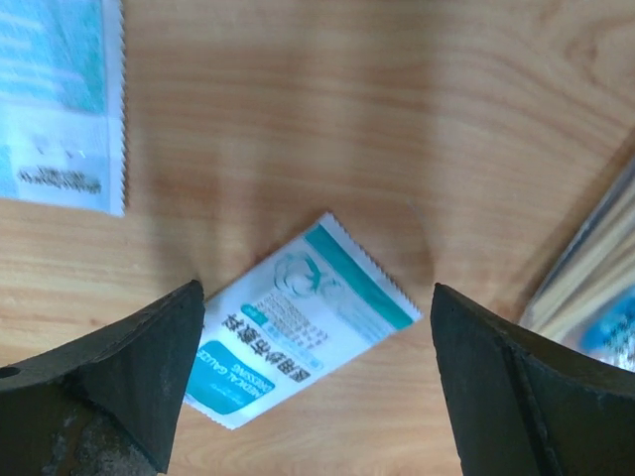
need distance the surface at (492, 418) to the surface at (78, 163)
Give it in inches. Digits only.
5.0
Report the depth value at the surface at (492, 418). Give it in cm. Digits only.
9.6
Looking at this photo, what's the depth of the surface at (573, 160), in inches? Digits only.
5.2
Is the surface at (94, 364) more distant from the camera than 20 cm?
Nope
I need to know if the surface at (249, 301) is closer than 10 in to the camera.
Yep
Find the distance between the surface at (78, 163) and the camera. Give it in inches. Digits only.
4.8
